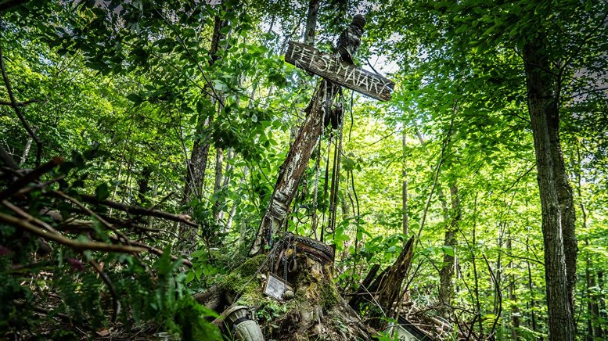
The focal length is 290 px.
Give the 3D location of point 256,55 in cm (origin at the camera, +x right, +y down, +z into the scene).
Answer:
(-53, -127, 317)

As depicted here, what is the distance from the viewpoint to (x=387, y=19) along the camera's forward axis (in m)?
6.59

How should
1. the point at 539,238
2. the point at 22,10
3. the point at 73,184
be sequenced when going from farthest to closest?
the point at 539,238 → the point at 22,10 → the point at 73,184

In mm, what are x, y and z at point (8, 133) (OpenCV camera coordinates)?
(-12135, -1531, 11718)

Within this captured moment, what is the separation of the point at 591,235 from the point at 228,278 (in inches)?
543

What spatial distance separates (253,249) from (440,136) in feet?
16.3

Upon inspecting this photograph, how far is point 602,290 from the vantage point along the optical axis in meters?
12.9

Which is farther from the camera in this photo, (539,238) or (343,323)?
(539,238)

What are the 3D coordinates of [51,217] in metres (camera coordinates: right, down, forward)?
(-0.53, 0.10, 0.60)

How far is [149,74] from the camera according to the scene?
3302 millimetres

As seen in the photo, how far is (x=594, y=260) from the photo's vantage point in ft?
40.4

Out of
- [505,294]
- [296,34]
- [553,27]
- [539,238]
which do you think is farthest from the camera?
[505,294]

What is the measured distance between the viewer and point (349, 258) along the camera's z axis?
138 inches

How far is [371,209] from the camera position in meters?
14.6

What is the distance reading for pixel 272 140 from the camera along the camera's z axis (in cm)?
368

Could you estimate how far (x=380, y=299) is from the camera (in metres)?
3.03

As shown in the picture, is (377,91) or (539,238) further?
(539,238)

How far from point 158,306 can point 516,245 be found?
19861mm

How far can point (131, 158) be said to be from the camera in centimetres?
642

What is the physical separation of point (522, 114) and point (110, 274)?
7344mm

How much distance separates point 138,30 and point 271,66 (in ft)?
4.78

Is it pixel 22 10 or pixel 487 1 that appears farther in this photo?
pixel 487 1

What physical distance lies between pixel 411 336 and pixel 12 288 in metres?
3.27
